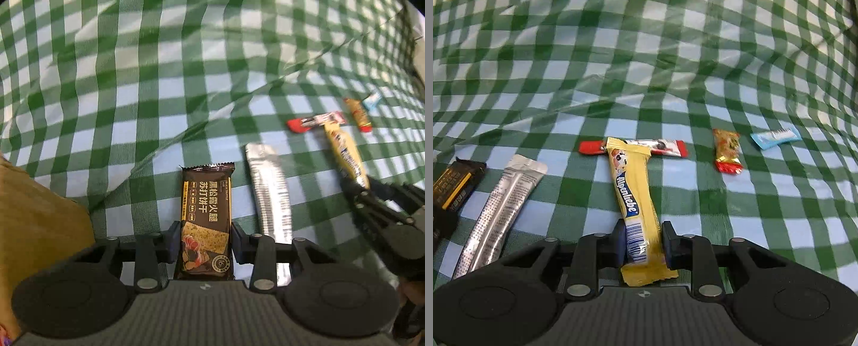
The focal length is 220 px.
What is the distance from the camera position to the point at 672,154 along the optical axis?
0.212 m

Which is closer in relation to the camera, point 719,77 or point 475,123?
point 475,123

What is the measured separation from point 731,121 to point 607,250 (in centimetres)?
24.1

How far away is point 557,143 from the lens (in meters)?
0.213

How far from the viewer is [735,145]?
21.8 centimetres

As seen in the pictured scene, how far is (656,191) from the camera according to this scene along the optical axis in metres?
0.187

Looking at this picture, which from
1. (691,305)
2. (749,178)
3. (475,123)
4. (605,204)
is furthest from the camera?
(475,123)

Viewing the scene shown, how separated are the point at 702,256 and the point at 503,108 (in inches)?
11.45

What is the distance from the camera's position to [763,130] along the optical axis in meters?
0.265

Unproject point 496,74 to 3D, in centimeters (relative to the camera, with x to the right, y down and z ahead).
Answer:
(-22.4, -14.8, 25.8)

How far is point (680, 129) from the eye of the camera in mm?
244

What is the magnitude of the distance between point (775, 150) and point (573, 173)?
0.230m

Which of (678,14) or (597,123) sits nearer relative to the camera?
(597,123)

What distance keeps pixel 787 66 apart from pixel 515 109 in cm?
43.3

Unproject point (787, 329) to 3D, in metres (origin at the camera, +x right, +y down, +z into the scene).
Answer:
(0.034, 0.037, 0.035)

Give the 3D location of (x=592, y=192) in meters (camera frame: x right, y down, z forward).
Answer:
(-0.044, 0.016, 0.181)

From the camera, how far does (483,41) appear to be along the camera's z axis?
0.237 metres

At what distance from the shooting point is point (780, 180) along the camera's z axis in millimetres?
208

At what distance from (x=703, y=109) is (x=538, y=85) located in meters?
0.224

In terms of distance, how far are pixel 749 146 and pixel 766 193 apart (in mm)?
66

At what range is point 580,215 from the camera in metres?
0.166

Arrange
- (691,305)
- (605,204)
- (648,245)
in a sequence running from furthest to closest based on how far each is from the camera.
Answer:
(605,204) → (648,245) → (691,305)

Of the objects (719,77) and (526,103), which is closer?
(526,103)
